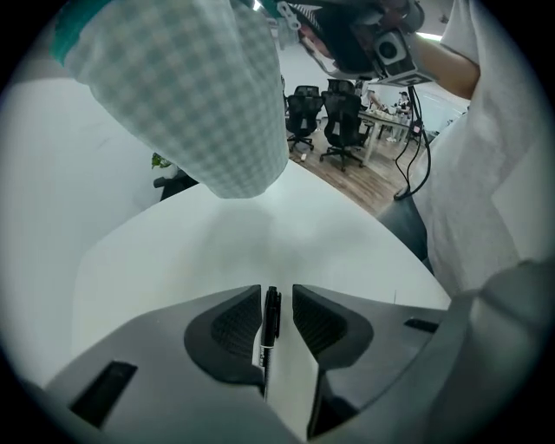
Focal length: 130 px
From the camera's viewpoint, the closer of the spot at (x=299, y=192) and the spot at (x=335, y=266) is the spot at (x=335, y=266).
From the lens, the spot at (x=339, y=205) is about 19.8 centimeters away.
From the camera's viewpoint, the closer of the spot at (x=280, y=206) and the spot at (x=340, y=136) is the spot at (x=280, y=206).
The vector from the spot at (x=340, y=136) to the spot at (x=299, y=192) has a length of 155.9 centimeters.
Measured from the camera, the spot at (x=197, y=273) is 14.3 centimeters away.
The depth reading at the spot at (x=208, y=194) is 22.5 centimeters.
